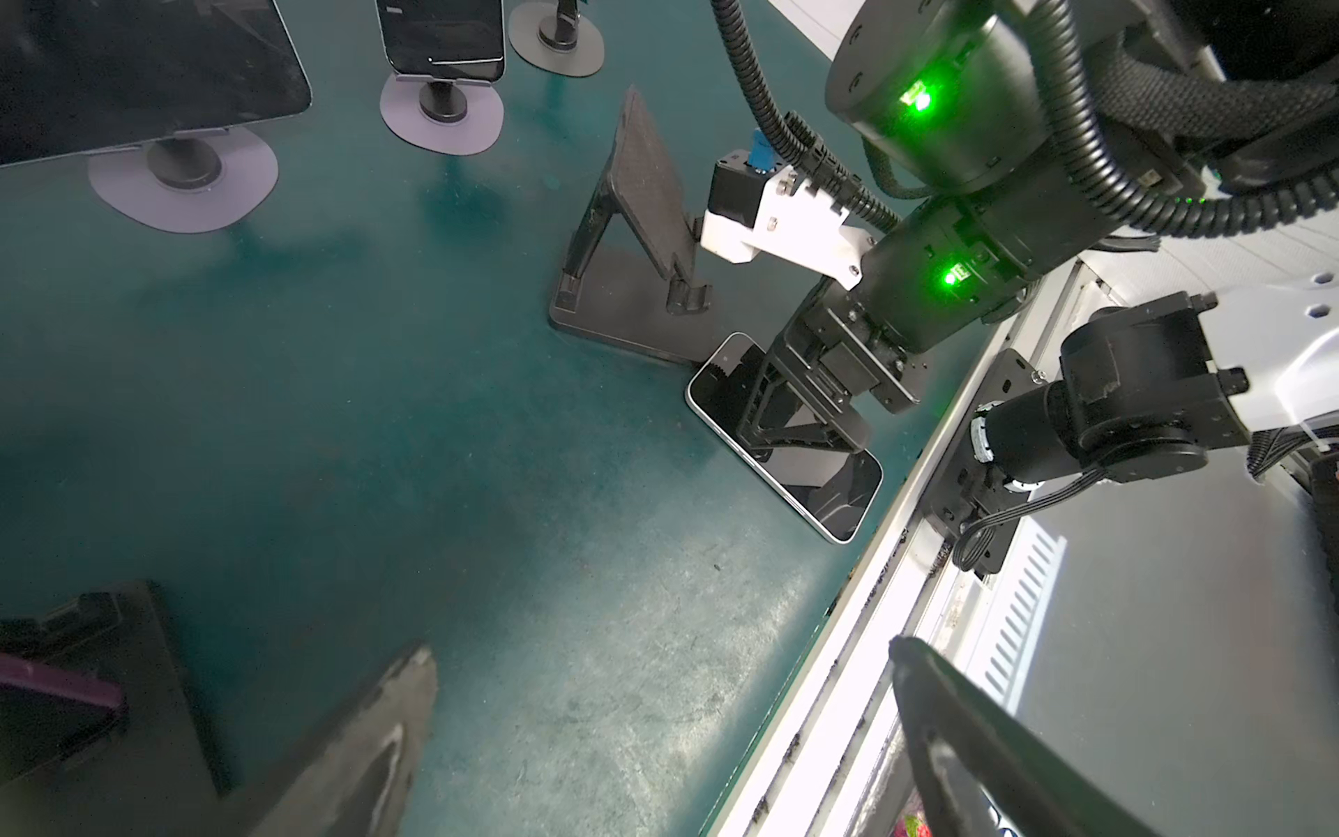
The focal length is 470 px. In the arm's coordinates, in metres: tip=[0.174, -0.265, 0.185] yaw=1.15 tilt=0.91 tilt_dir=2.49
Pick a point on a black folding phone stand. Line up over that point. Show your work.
Black folding phone stand: pixel (611, 303)
Spot straight below the gripper: (560, 641)
Error right in the picture ≈ 0.018 m
Error up in the picture ≈ 0.199 m
Picture right, in the arm's axes = (cos(yaw), sin(yaw)) = (cos(1.15), sin(1.15)) = (0.408, 0.913)
Picture up, in the arm's axes = (-sin(yaw), cos(yaw)) = (-0.913, 0.408)
Move = error right · picture right + error up · picture up = 0.018 · (0.408, 0.913) + 0.199 · (-0.913, 0.408) = (-0.174, 0.098) m
Target = tip + move = (0.174, -0.265) + (-0.174, 0.098) = (0.000, -0.167) m
Length of the move = √((-0.174)² + 0.098²) = 0.200 m
Lined up before the move (within 0.02 m)? 0.200 ≥ 0.02, so no
